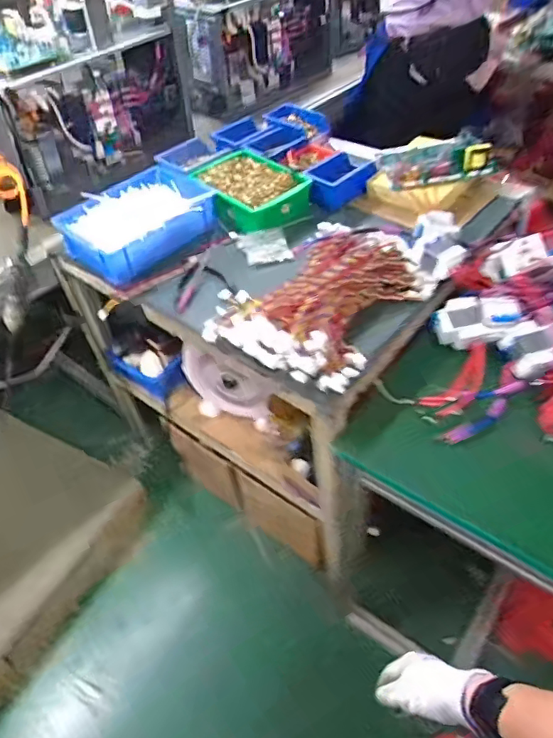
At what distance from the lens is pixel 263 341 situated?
0.922 meters

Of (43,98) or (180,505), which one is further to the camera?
(180,505)

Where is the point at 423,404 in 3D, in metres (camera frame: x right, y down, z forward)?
(0.244, 0.060, 0.914)

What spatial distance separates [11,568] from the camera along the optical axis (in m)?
1.655

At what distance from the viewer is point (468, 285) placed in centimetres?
102.3

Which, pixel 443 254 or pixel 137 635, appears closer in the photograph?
pixel 443 254

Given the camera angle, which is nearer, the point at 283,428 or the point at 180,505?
the point at 283,428

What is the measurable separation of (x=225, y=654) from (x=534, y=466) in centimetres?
100.5

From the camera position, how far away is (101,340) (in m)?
1.444

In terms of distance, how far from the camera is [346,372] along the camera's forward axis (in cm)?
90.3

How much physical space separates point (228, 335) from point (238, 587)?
36.51 inches

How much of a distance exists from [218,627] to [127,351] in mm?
799

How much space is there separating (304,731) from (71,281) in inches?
49.34

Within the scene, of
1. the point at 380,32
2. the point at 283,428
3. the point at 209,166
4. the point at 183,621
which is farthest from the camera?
the point at 380,32

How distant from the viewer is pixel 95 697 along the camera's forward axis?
4.336ft

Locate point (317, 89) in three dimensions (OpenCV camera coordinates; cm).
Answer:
(15.4, -105.4, 206.9)

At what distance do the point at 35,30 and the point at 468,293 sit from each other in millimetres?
1153

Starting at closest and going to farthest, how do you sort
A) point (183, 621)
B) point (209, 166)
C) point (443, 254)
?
point (443, 254)
point (209, 166)
point (183, 621)

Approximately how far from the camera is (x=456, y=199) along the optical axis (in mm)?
1303

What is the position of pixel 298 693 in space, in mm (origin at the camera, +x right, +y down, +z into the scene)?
(55, 823, 1393)

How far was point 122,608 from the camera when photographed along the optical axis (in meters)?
1.454

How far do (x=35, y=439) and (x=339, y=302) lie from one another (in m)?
1.097

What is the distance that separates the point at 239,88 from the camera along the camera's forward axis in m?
1.759
